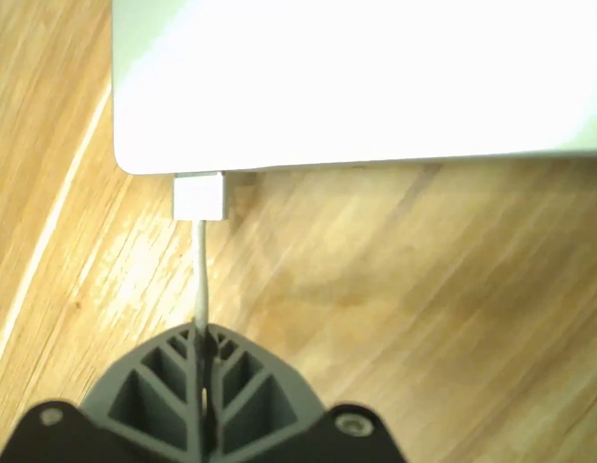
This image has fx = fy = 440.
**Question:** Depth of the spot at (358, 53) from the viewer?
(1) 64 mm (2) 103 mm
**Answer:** (2)

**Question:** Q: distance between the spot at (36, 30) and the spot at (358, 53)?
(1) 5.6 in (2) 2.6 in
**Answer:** (1)

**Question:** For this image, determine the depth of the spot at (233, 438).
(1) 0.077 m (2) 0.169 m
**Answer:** (1)

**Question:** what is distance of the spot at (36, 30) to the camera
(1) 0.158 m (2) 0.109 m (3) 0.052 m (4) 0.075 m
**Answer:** (1)

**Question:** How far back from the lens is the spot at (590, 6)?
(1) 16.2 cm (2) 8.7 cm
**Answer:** (2)

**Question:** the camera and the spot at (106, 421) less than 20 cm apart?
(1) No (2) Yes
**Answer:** (2)

